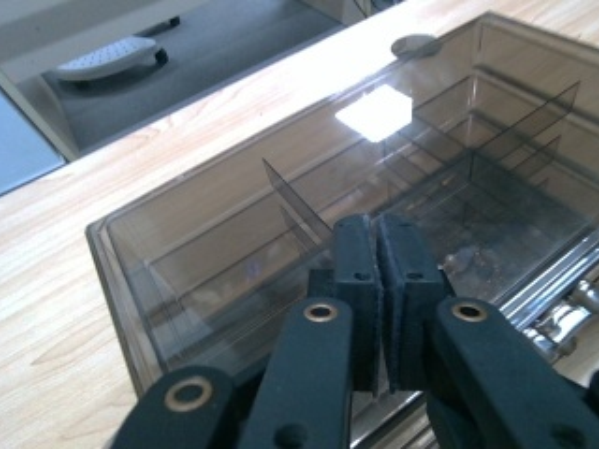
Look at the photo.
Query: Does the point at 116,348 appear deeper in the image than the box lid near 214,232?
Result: yep
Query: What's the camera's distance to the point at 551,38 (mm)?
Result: 188
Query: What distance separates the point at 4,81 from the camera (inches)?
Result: 43.1
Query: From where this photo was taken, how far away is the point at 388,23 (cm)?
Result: 42.7
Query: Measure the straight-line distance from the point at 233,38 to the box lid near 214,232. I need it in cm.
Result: 169.1
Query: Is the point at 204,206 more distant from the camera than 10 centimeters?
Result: yep
